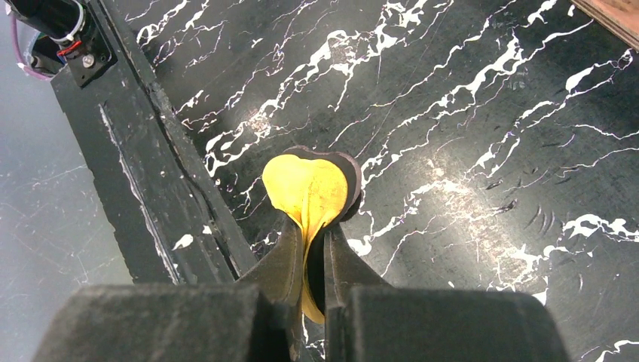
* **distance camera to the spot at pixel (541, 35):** 11.5 inches
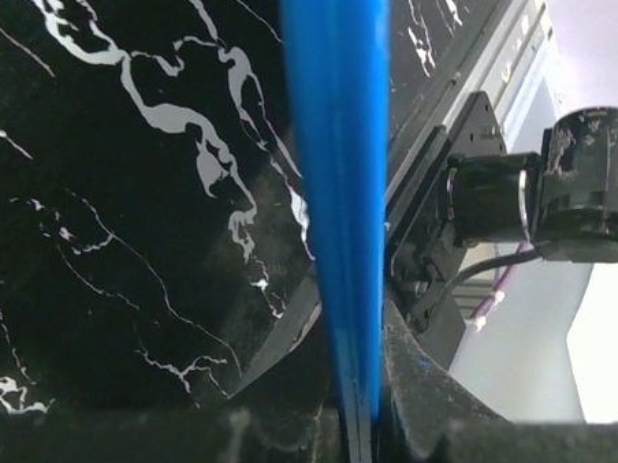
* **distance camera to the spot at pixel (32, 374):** 7.9 inches
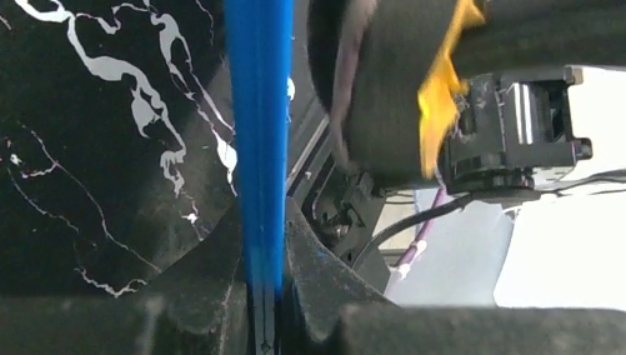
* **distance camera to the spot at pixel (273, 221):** 2.8 inches
